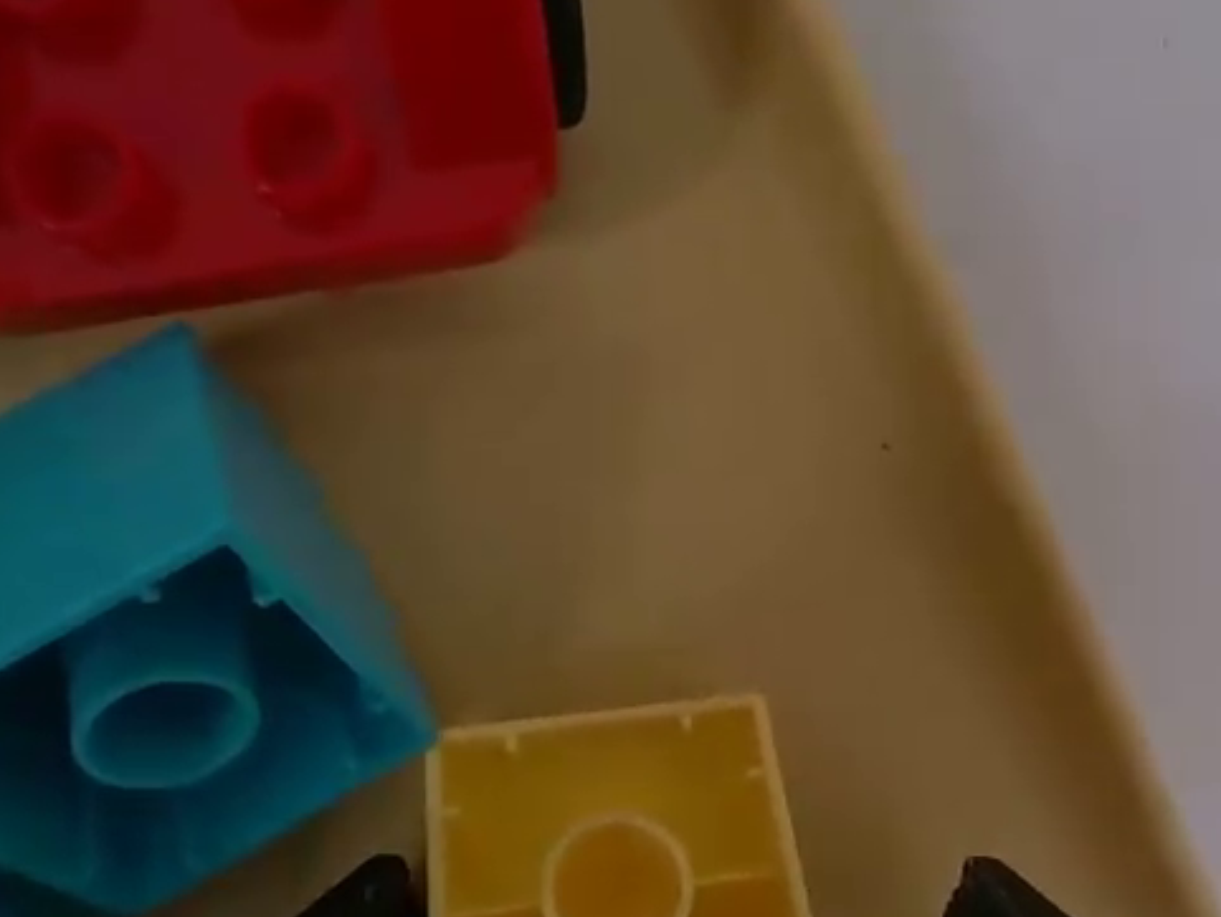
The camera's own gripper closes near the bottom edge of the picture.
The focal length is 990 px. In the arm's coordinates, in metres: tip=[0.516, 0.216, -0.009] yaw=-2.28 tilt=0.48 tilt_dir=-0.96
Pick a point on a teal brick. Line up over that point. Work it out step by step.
Teal brick: pixel (62, 530)
Spot straight below the gripper: (680, 913)
Gap right in the image ≈ -0.048 m
Gap up in the image ≈ 0.036 m
Image right, in the arm's axes = (cos(yaw), sin(yaw)) = (cos(-2.28), sin(-2.28)) = (-0.651, -0.759)
Image up, in the arm's axes = (-sin(yaw), cos(yaw)) = (0.759, -0.651)
Move = gap right · image right + gap up · image up = -0.048 · (-0.651, -0.759) + 0.036 · (0.759, -0.651) = (0.059, 0.013) m
New position = tip + move = (0.516, 0.216) + (0.059, 0.013) = (0.575, 0.229) m
Length of the move = √(0.059² + 0.013²) = 0.060 m
Lined up before the move (within 0.02 m)? 0.060 ≥ 0.02, so no
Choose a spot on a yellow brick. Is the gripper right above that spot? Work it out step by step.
Yellow brick: pixel (621, 880)
Spot straight below the gripper: (680, 913)
Gap right in the image ≈ -0.006 m
Gap up in the image ≈ 0.005 m
Image right, in the arm's axes = (cos(yaw), sin(yaw)) = (cos(-2.28), sin(-2.28)) = (-0.651, -0.759)
Image up, in the arm's axes = (-sin(yaw), cos(yaw)) = (0.759, -0.651)
Move = gap right · image right + gap up · image up = -0.006 · (-0.651, -0.759) + 0.005 · (0.759, -0.651) = (0.008, 0.001) m
New position = tip + move = (0.516, 0.216) + (0.008, 0.001) = (0.524, 0.217) m
Length of the move = √(0.008² + 0.001²) = 0.008 m
Lined up (within 0.02 m)? 0.008 < 0.02, so yes
